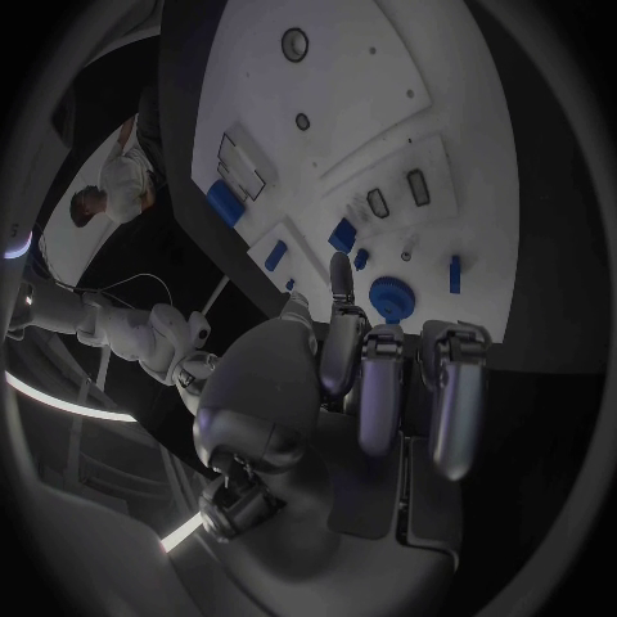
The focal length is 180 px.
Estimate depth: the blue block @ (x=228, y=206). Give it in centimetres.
Approximately 22.8 cm.
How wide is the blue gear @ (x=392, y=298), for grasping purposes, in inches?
Approximately 1.9 in.
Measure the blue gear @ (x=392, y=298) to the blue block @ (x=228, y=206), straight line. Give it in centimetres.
Approximately 25.1 cm.
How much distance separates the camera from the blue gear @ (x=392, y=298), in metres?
Approximately 0.200 m.
